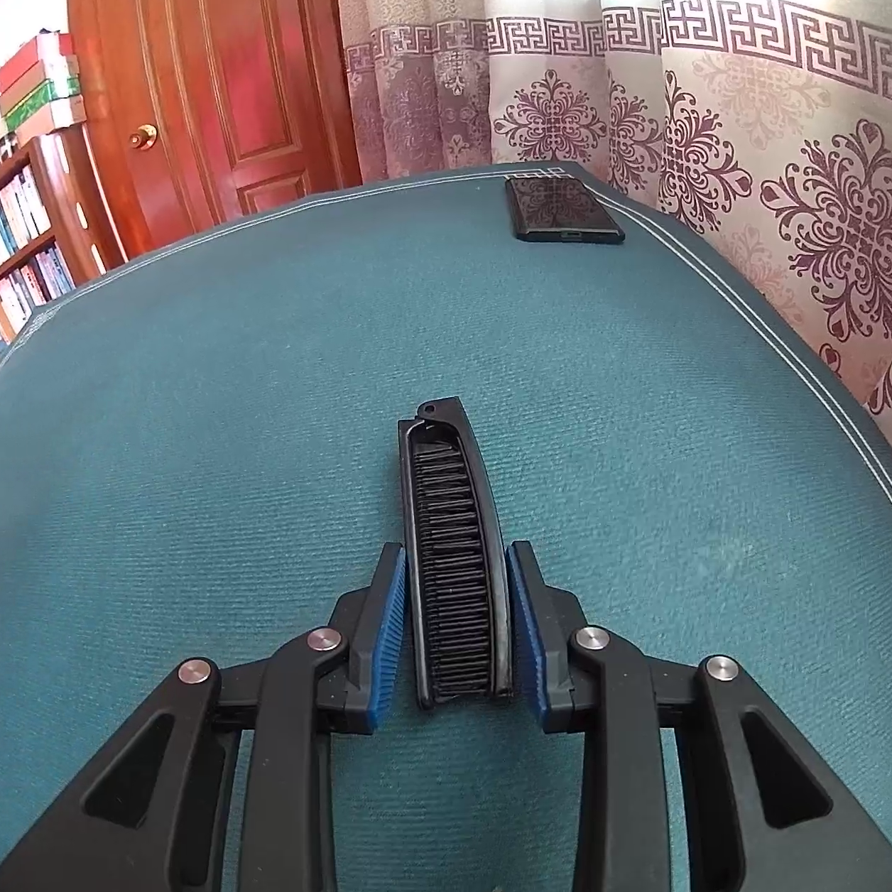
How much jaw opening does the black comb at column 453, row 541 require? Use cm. I'd estimate 2.5 centimetres.
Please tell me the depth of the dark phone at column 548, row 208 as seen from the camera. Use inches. Roughly 11.9 inches.
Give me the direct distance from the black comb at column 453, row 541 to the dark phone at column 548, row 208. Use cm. I get 29.0 centimetres.
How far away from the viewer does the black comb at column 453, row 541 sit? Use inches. It's roughly 4.7 inches from the lens.
